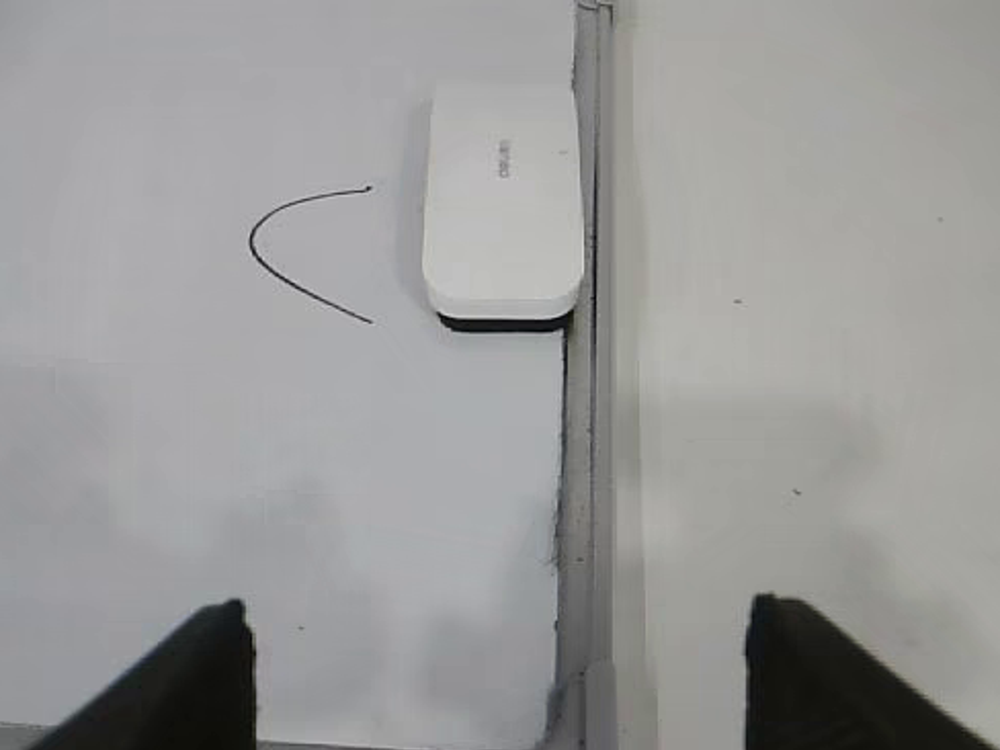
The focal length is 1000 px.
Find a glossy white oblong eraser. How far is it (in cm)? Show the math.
Pixel: (505, 195)
Edges: (427, 206), (582, 206)
Apparent size = 582 - 427 = 155 px
True size ≈ 6.6 cm
Distance = focal length * true size / apparent size = 1000 * 6.6 / 155 = 42.6 cm
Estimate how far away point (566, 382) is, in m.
0.39
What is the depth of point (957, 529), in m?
0.37
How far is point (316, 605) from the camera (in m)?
0.33
